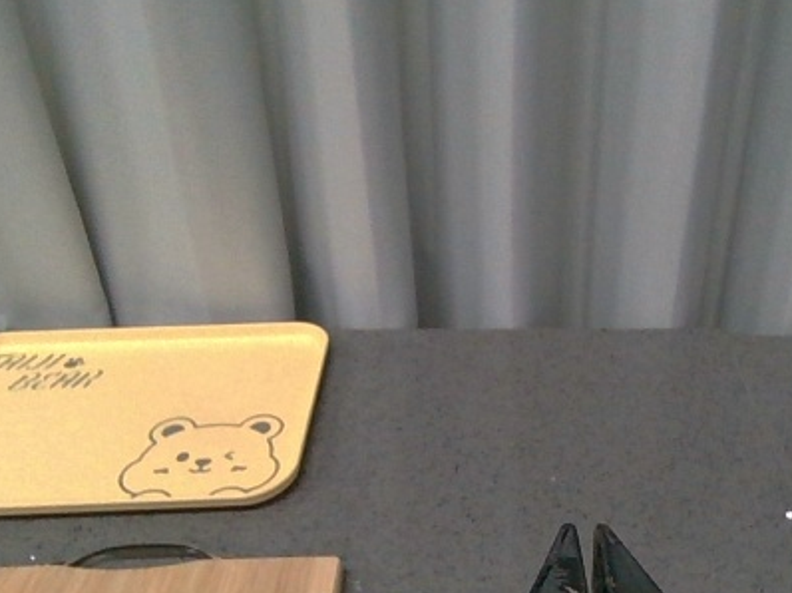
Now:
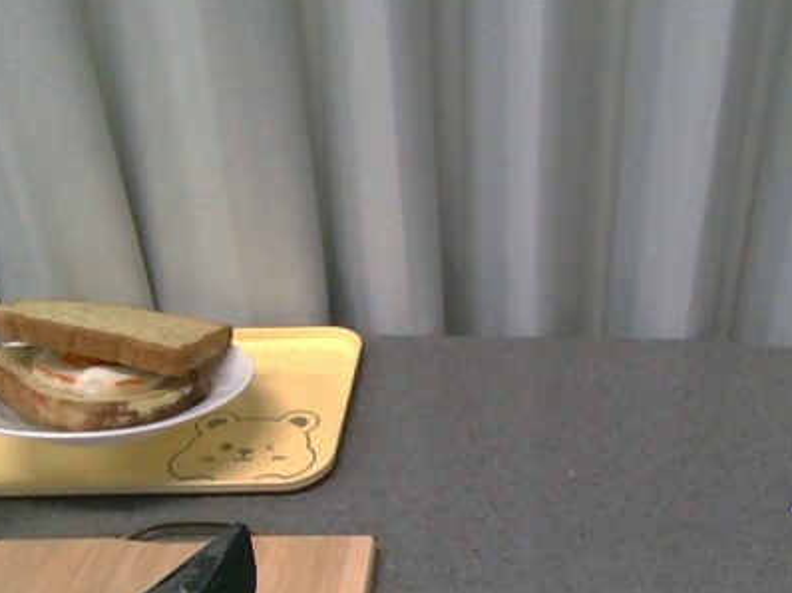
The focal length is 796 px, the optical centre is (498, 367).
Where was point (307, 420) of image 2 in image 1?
[270, 426]
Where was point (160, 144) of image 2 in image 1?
[105, 130]
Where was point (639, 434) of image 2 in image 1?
[624, 435]
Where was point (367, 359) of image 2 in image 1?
[334, 356]
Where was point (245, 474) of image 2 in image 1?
[202, 488]
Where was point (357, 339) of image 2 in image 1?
[323, 335]
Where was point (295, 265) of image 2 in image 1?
[256, 258]
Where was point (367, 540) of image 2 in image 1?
[332, 561]
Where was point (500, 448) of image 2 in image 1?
[476, 453]
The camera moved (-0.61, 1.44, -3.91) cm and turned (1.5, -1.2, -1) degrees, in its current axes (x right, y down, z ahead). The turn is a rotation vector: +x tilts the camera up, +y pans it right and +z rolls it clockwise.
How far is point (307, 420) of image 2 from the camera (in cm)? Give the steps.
Same point in image 1: (270, 426)
Lens distortion: small
Corrected for the turn = (270, 426) rotated by (-1.5, 1.2, 1) degrees = (286, 443)
Disparity in y = 443 - 420 = 23 px
Pixels from centre = 443 - 367 = 76 px
Depth = (focal length * move down - pixels from centre * move ahead) / disparity = (796 * 1.44 - 76 * (-3.91)) / 23 = (1146.24 - (-297.16)) / 23 = 1443.4 / 23 = 62.8 cm
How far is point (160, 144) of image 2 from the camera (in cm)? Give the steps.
Same point in image 1: (105, 130)
Lens distortion: small
Corrected for the turn = (105, 130) rotated by (-1.5, 1.2, 1) degrees = (132, 148)
Disparity in x = 132 - 160 = -28 px
Pixels from centre = 132 - 498 = -366 px
Depth = (focal length * move right - pixels from centre * move ahead) / disparity = (796 * (-0.61) - (-366) * (-3.91)) / (-28) = (-485.56 - 1431.06) / (-28) = -1916.62 / (-28) = 68.5 cm
